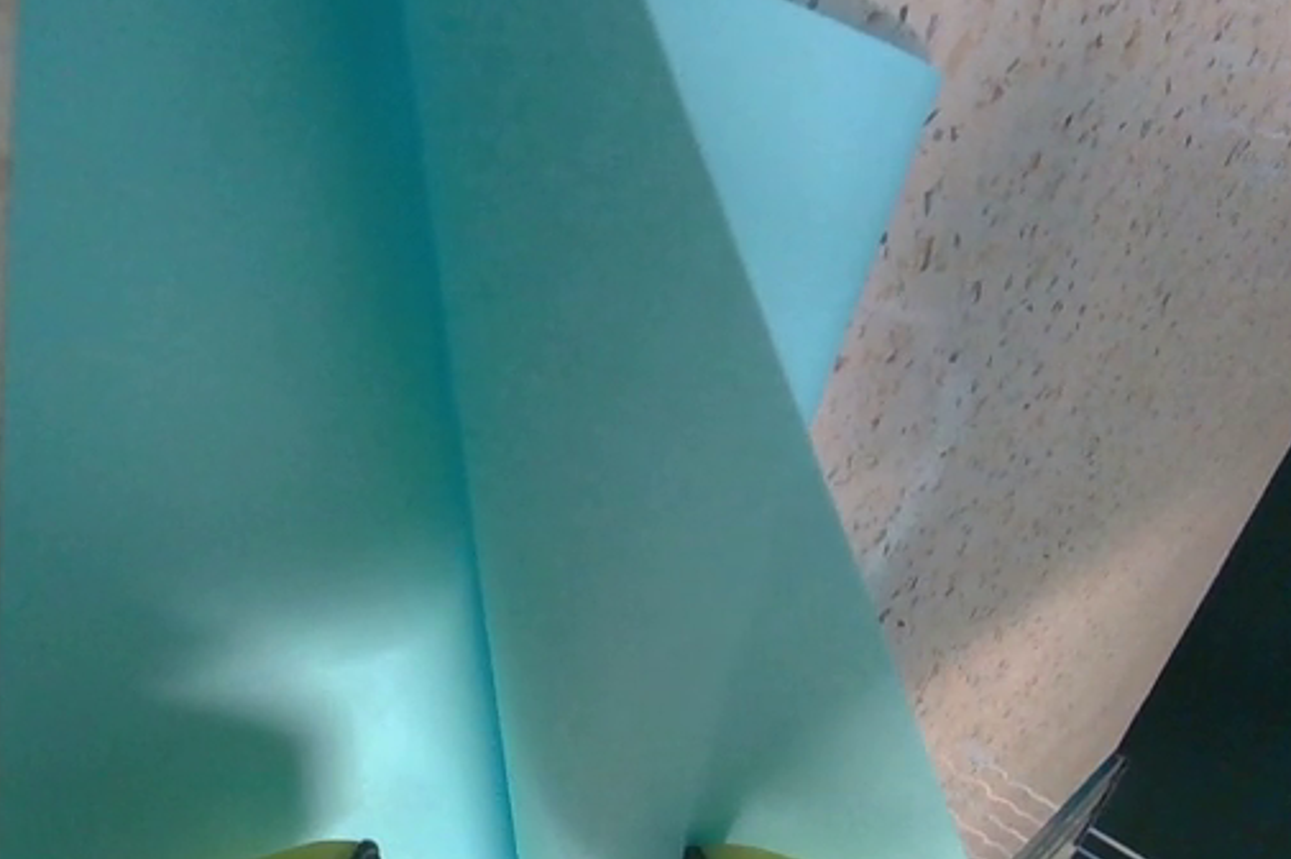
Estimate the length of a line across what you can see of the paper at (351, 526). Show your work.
Physical size ≈ 6.5 cm
Edges: (1, 526), (837, 526)
Size in the image = 837 - 1 = 836 px
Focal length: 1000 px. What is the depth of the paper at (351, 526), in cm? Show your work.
Depth = focal length · physical size / size in the image = 1000 · 6.5 / 836 = 7.8 cm
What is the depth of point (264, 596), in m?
0.080
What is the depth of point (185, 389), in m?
0.067
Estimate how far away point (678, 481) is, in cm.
8.3
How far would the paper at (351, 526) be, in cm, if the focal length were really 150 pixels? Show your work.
Depth = focal length · physical size / size in the image = 150 · 6.5 / 836 = 1.2 cm
